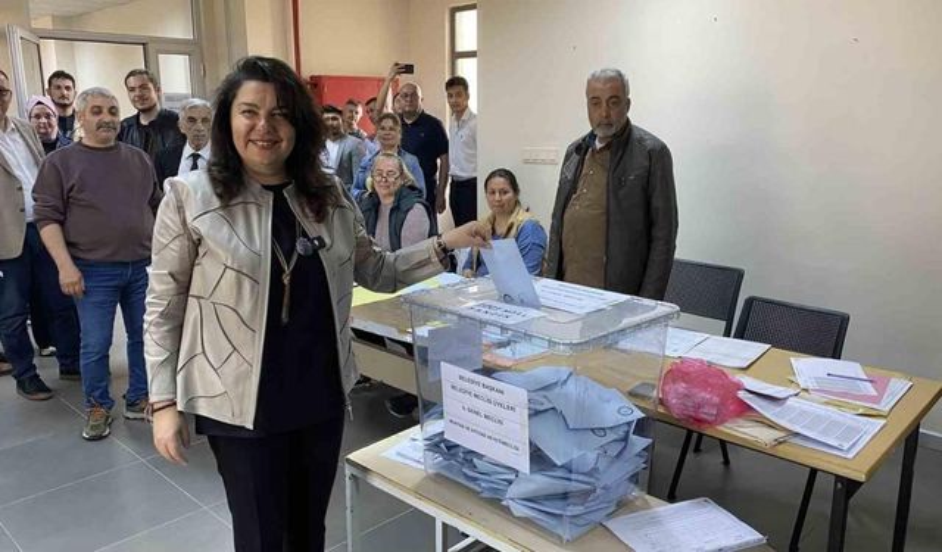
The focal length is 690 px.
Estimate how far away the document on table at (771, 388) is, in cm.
178.0
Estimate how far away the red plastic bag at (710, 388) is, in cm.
166.7
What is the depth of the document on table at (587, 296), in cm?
137.5
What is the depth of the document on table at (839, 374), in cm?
188.2
